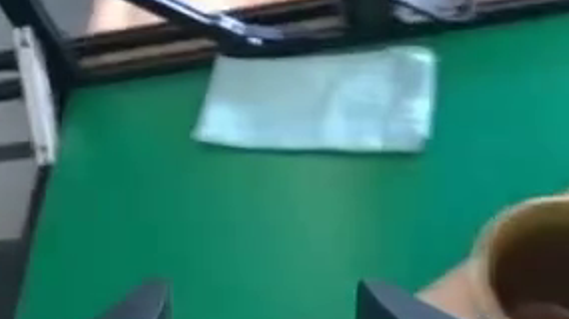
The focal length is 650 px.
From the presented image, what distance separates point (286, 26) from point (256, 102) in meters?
0.109

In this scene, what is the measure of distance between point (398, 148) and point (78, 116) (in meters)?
0.371

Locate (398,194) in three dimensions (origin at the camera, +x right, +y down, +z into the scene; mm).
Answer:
(103, 33, 609)

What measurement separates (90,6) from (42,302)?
42.0 cm

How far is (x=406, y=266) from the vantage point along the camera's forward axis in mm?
565

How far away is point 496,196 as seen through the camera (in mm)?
588

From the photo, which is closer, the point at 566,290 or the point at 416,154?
the point at 566,290

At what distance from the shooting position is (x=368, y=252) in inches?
22.83

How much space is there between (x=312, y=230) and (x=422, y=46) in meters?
0.244

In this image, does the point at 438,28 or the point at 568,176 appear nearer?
the point at 568,176

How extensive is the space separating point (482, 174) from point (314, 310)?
0.196 metres

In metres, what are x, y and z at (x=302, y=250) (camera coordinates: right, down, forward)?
(0.015, 0.083, 0.593)

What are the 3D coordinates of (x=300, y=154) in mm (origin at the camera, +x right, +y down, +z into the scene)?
(14, -4, 657)

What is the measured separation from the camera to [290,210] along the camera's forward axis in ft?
2.038

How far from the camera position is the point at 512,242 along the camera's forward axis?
1.323 ft

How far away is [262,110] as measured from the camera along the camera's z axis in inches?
27.58

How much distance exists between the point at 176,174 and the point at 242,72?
14.5 cm

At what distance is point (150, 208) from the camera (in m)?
0.654

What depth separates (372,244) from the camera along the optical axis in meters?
0.583

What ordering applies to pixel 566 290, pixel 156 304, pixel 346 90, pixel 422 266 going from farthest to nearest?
pixel 346 90 > pixel 422 266 > pixel 566 290 > pixel 156 304

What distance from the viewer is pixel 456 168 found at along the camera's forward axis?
0.613 m

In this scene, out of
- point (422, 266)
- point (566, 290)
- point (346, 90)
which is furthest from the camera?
point (346, 90)

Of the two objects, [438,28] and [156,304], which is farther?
[438,28]
